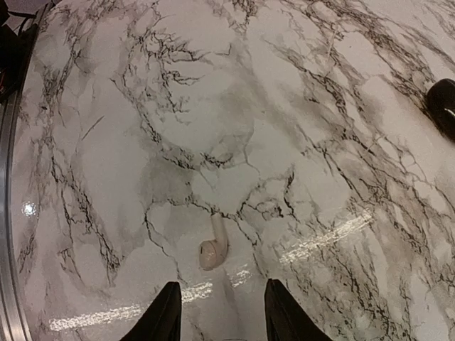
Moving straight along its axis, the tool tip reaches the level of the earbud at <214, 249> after 1.8in.
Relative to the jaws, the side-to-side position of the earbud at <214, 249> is 0.2in left.
